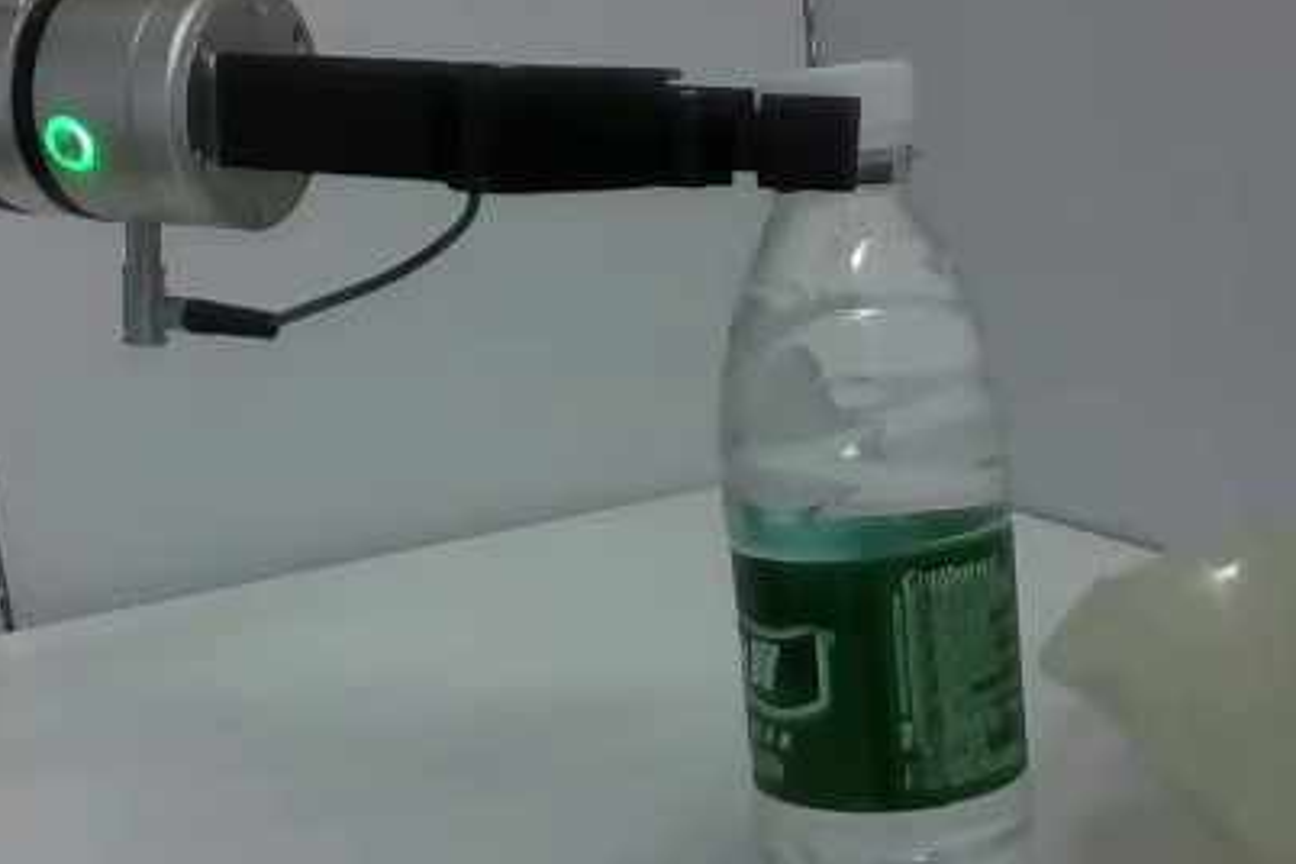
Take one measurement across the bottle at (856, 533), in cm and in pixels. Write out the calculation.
True size ≈ 5.7 cm
Endpoints: (732, 546), (1008, 519)
Size in the image = √((1008 - 732)² + (546 - 519)²) = 277 px
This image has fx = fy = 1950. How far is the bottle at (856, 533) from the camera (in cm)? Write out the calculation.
Depth = focal length · true size / size in the image = 1950 · 5.7 / 277 = 40.1 cm
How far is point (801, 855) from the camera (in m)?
0.426
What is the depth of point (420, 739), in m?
0.626
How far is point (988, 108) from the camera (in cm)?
78.4
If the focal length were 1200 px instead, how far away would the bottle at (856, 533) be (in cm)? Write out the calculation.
Depth = focal length · true size / size in the image = 1200 · 5.7 / 277 = 24.7 cm
